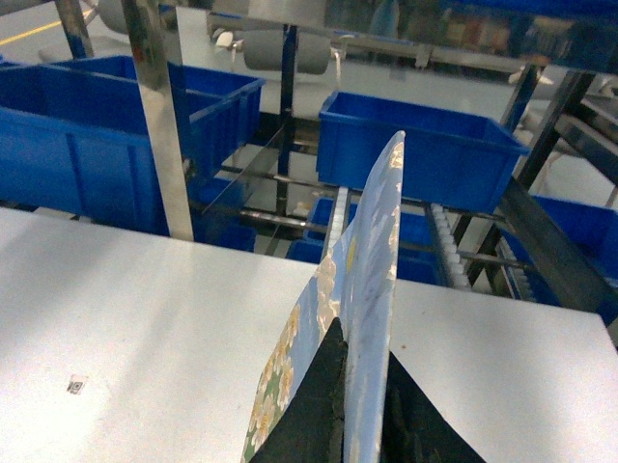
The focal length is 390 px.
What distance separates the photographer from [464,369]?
452 mm

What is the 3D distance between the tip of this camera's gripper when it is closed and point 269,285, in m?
0.424

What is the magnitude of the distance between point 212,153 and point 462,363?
24.98 inches

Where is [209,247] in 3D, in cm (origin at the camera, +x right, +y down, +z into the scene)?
(-15.4, 1.2, 55.4)

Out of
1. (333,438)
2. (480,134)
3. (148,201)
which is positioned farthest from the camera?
(480,134)

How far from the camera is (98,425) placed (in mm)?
373

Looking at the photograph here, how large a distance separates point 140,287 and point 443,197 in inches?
27.09

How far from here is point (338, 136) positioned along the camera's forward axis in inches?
33.90

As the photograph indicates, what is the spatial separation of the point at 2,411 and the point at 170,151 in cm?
31.7

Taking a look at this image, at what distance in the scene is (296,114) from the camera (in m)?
1.141

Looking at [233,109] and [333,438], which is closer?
[333,438]

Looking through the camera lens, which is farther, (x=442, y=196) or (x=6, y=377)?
(x=442, y=196)

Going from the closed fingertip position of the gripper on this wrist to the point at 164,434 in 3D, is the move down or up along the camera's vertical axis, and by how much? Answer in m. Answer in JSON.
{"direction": "down", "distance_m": 0.168}

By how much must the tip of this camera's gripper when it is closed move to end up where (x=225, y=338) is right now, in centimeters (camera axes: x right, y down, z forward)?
(-11.6, 9.4, 35.5)

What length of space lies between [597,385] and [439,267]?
31.5cm

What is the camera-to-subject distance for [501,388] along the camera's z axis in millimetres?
441

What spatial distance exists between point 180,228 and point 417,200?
2.077 ft

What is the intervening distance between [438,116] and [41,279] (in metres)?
0.981

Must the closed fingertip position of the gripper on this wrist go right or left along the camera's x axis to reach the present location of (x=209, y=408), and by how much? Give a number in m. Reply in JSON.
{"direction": "left", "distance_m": 0.119}

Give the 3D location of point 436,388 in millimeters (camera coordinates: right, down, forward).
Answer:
(136, 168, 432)

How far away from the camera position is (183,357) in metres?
0.433

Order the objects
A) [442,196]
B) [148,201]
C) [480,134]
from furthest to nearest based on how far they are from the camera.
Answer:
1. [480,134]
2. [442,196]
3. [148,201]

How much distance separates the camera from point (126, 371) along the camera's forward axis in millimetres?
414

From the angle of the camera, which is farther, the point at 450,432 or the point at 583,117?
the point at 583,117

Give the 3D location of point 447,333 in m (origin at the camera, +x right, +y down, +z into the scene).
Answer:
(0.166, 0.119, 0.486)

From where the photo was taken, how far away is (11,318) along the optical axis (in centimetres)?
44.9

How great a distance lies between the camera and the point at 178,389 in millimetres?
406
